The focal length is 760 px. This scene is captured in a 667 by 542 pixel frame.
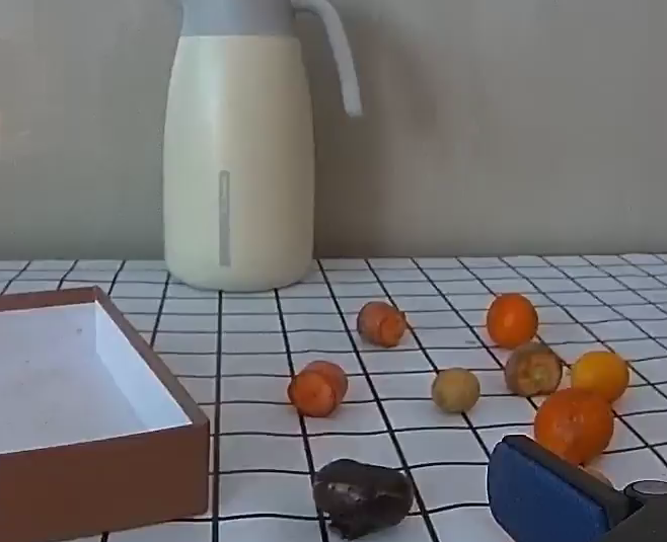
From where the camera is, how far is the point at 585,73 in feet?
2.594

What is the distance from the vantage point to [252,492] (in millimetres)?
349

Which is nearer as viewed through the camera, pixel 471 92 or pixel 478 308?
pixel 478 308

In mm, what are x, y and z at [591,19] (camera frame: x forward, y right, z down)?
(777, 291, -274)

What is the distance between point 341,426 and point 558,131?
1.676 ft

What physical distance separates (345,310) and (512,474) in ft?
1.590

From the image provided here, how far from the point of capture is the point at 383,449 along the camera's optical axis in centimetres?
39.6

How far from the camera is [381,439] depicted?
0.410 metres

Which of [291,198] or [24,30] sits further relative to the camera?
[24,30]

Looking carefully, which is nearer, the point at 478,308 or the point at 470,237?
the point at 478,308

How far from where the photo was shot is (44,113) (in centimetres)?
72.7

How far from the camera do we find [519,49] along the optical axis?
2.542 ft

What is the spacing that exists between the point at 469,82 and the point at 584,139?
0.489ft

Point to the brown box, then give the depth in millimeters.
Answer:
(91, 501), 299 millimeters

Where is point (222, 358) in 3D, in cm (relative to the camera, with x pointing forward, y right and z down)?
(51.0, -7.5, 5.9)

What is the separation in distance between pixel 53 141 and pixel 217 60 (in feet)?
0.769

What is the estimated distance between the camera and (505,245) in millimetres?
824

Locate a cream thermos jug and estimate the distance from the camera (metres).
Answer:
[238, 137], 0.616 metres

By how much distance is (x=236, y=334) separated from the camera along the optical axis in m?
0.558
